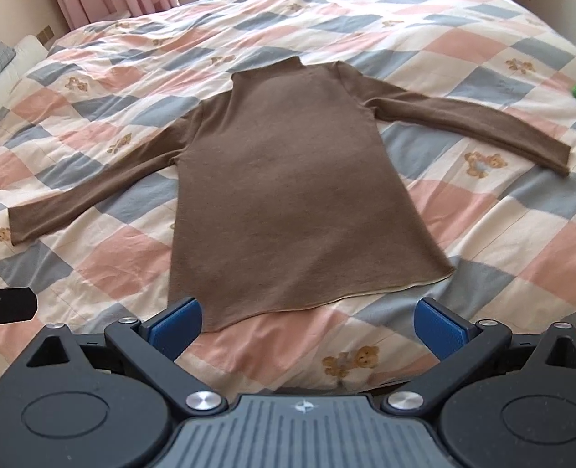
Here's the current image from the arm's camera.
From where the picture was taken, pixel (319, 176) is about 52.7 cm away.
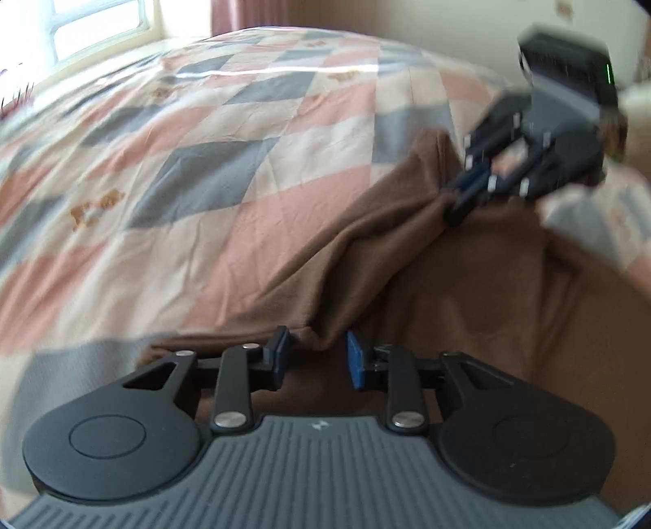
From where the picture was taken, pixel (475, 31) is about 124.7 cm away.
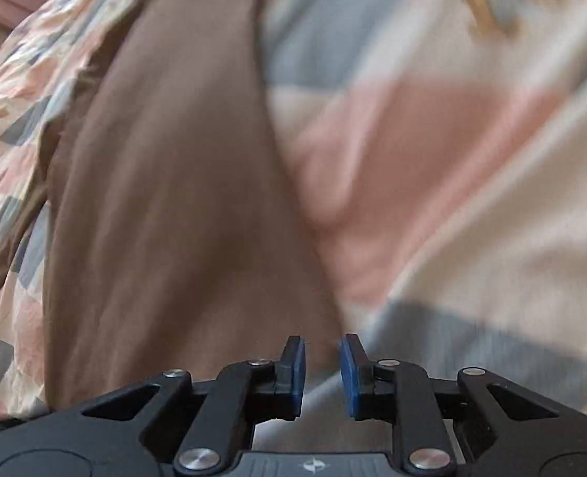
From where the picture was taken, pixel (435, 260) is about 16.8 cm away.
